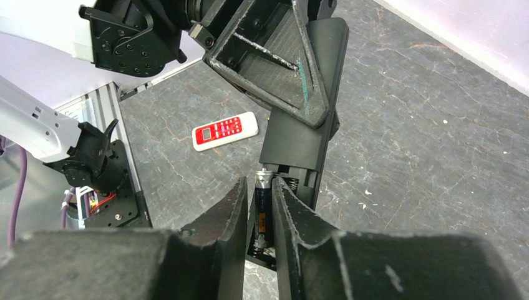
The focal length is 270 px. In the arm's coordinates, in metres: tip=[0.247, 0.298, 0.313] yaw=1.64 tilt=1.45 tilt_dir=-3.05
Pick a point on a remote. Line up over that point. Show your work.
Remote: at (217, 134)
Going straight down, the gripper lands at: (260, 181)
Error right in the picture ≈ -0.137 m
Error up in the picture ≈ 0.252 m
Picture right, in the arm's axes = (cos(yaw), sin(yaw)) = (cos(1.64), sin(1.64)) = (-0.069, 0.998)
Picture up, in the arm's axes = (-sin(yaw), cos(yaw)) = (-0.998, -0.069)
Move = error right × picture right + error up × picture up = -0.137 × (-0.069, 0.998) + 0.252 × (-0.998, -0.069) = (-0.242, -0.154) m
New position = tip + move = (0.247, 0.298) + (-0.242, -0.154) = (0.005, 0.144) m
Distance to move = √((-0.242)² + (-0.154)²) = 0.287 m
Lined up already (within 0.02 m)? 0.287 ≥ 0.02, so no
